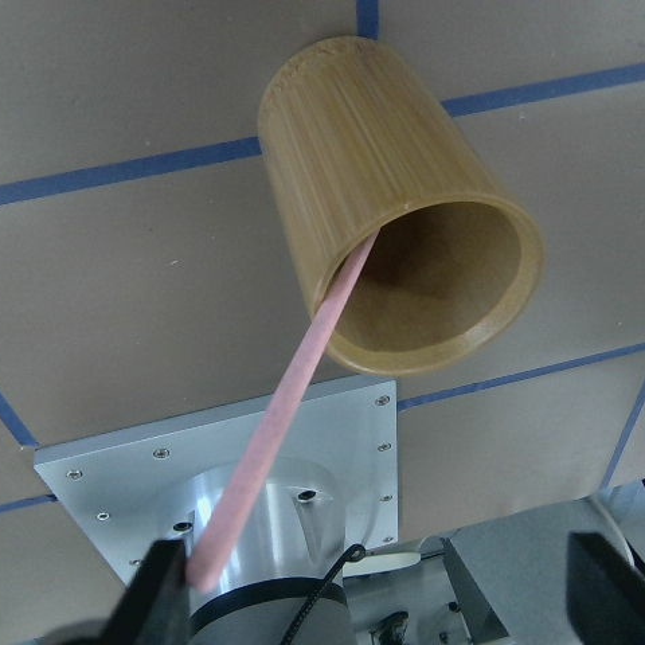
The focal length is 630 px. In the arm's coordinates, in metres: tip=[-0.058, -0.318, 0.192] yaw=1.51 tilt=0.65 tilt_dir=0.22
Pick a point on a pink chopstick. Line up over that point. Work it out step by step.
Pink chopstick: at (208, 558)
Spot straight below the gripper: (259, 168)
Error right in the image ≈ -0.039 m
Error up in the image ≈ 0.017 m, ignoring height (the point only appears below the landing spot because of the viewpoint)
Image right, in the arm's axes = (cos(yaw), sin(yaw)) = (cos(1.51), sin(1.51)) = (0.061, 0.998)
Image up, in the arm's axes = (-sin(yaw), cos(yaw)) = (-0.998, 0.061)
Move = error right · image right + error up · image up = -0.039 · (0.061, 0.998) + 0.017 · (-0.998, 0.061) = (-0.019, -0.038) m
Target = tip + move = (-0.058, -0.318) + (-0.019, -0.038) = (-0.077, -0.356) m
Distance to move = √((-0.019)² + (-0.038)²) = 0.042 m
Lined up before moving (within 0.02 m)? 0.042 ≥ 0.02, so no
